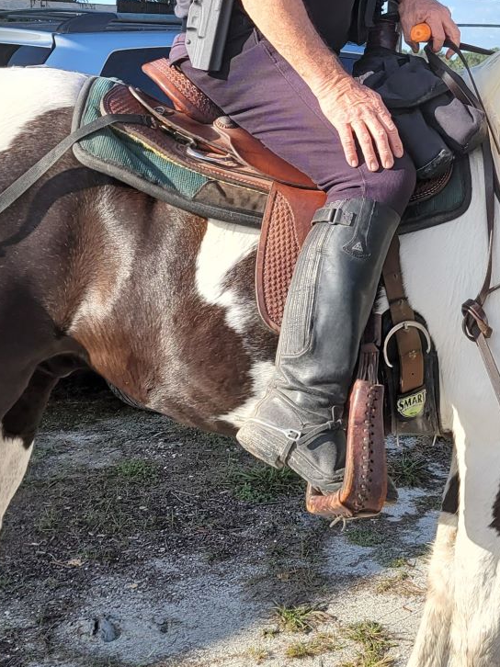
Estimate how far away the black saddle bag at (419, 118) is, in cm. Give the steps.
Edges: (370, 50), (445, 171)
True size ≈ 31.8 cm
Apparent size = sqrt((445 - 370)^2 + (171 - 50)^2) = 142 px
Focal length ≈ 1040 px
Distance = focal length * true size / apparent size = 1040 * 31.8 / 142 = 232.9 cm
